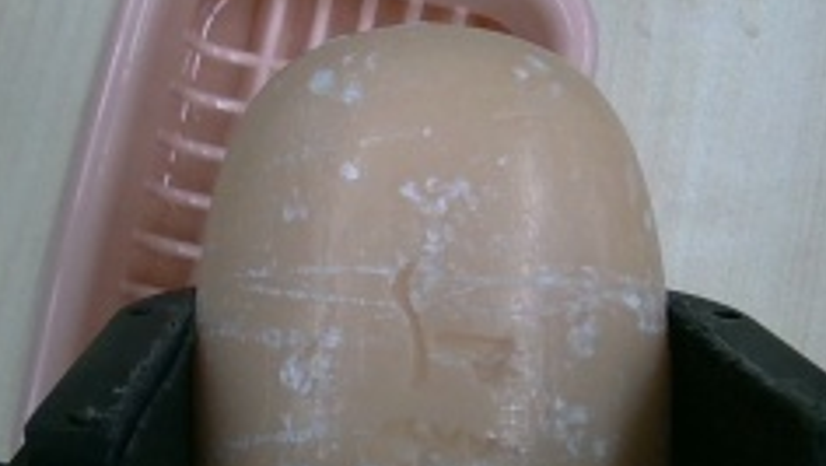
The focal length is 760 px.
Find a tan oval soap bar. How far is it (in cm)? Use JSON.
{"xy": [432, 299], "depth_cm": 7.6}
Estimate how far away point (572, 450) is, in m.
0.076
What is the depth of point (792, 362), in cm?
7.7
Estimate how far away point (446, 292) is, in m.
0.076
